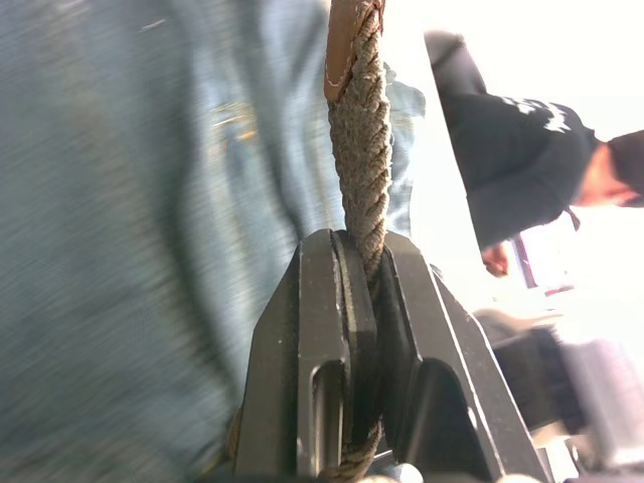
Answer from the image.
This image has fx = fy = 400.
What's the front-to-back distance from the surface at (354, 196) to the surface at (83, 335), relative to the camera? approximately 0.041 meters
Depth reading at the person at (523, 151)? approximately 0.843 meters
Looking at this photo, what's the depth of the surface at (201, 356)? approximately 0.143 meters
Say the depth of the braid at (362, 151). approximately 0.074 meters
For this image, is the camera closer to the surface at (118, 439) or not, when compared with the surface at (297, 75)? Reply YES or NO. YES
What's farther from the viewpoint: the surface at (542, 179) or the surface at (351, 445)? the surface at (542, 179)
